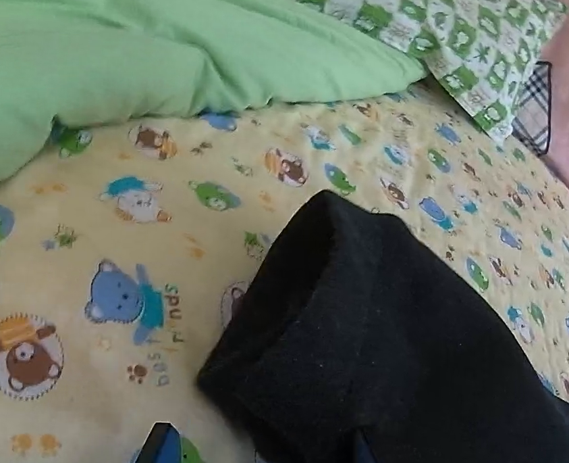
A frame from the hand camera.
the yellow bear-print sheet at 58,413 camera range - 5 inches
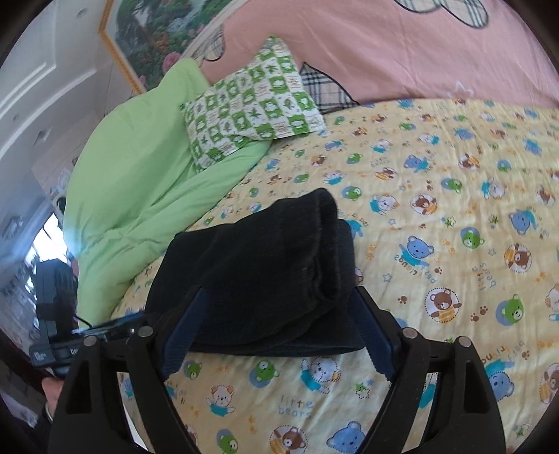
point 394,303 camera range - 6 inches
